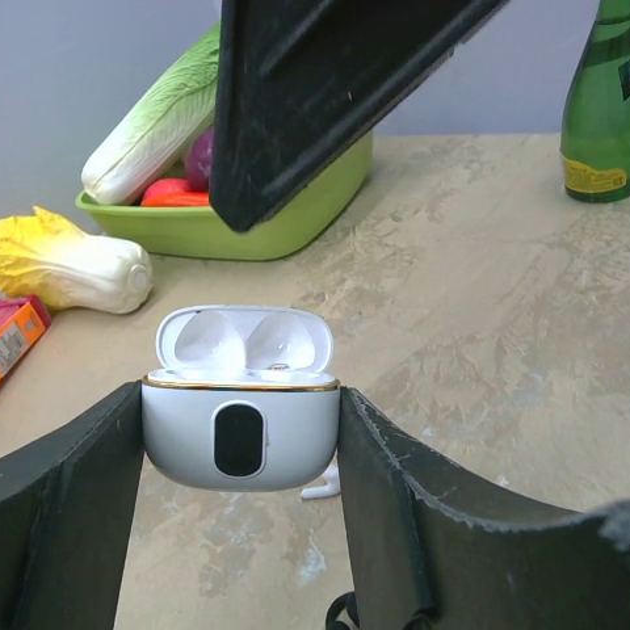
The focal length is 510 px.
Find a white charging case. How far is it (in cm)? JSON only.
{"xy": [242, 399], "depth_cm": 12.9}
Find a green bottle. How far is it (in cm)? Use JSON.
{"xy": [612, 97], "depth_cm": 40.5}
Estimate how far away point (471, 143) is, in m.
0.629
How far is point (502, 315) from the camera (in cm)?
38.8
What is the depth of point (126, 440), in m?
0.122
